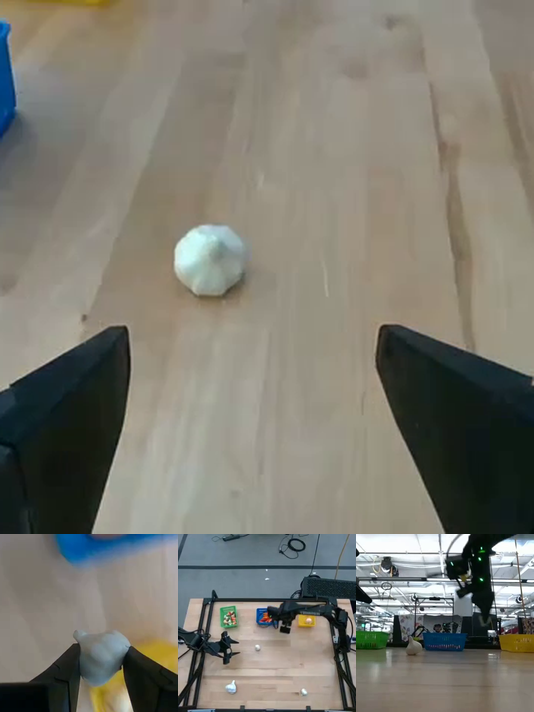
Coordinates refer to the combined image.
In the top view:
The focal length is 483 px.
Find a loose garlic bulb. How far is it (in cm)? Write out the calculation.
Position in the image: (208, 258)
Edges: (174, 261), (247, 261)
Span in pixels = 247 − 174 = 73 px
Real span ≈ 3.8 cm
Depth = focal length × real span / span in pixels = 483 × 3.8 / 73 = 25.1 cm
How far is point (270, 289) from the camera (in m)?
0.254
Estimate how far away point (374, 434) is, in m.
0.208
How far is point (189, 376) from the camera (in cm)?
22.7
